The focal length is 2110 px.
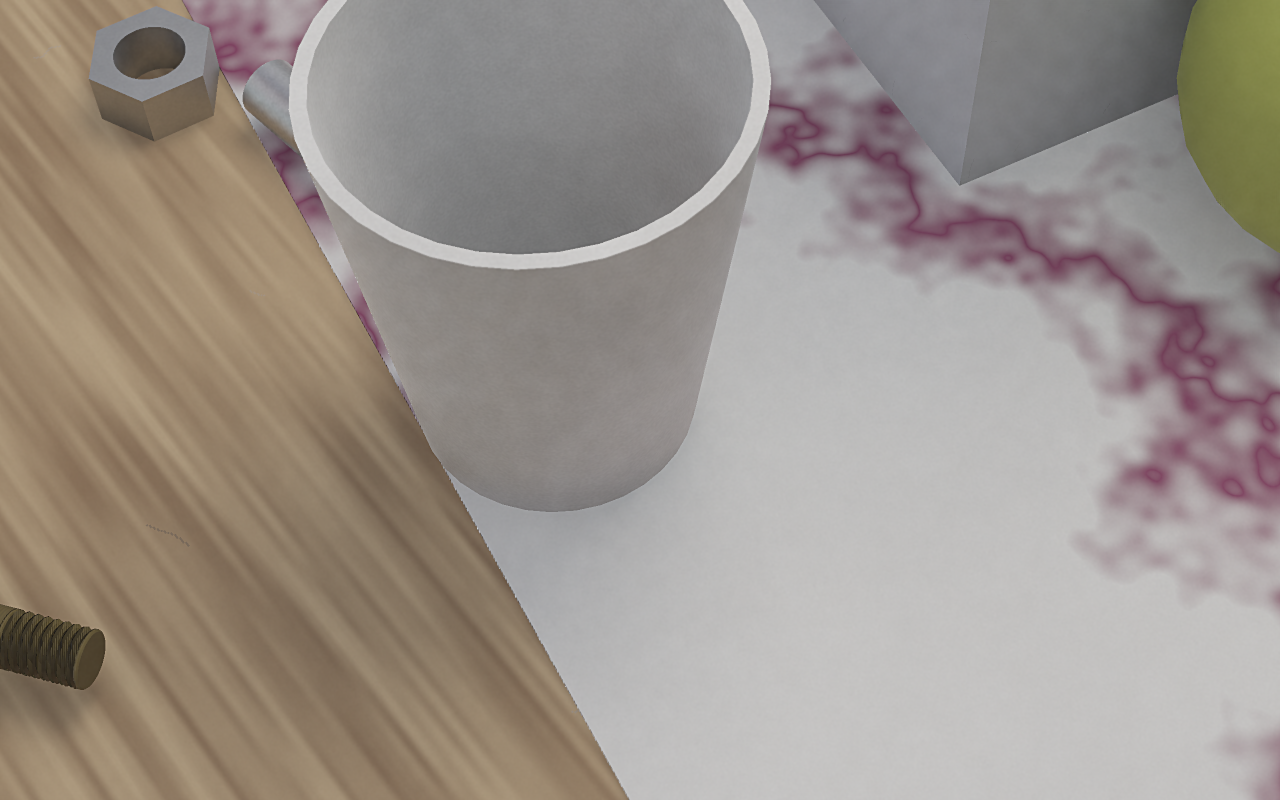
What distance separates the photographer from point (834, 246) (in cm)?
45.8

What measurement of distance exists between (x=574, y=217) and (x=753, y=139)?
0.292 feet

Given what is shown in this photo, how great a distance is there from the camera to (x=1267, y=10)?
0.408m

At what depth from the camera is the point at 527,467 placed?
40.3 centimetres

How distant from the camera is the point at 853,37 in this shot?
1.599ft

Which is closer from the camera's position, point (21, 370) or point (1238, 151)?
point (1238, 151)

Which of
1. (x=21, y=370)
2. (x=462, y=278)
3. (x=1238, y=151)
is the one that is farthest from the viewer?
(x=21, y=370)

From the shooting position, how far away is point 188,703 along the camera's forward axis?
399 millimetres

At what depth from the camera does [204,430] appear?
0.435 meters

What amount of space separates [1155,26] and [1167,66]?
0.017 m

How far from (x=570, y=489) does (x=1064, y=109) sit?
14.4cm

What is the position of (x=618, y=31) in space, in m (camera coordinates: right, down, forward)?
(-0.004, -0.069, 0.395)

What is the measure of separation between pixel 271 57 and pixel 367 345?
0.287 feet

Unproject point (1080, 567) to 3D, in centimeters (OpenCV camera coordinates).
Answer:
(8.6, 3.3, 41.1)

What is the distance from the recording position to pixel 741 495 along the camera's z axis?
42.2 centimetres

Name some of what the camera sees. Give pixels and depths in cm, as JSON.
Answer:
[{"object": "nut", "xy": [144, 54], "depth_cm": 48.7}]

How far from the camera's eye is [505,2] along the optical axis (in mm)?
393

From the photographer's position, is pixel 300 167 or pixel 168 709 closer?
pixel 168 709
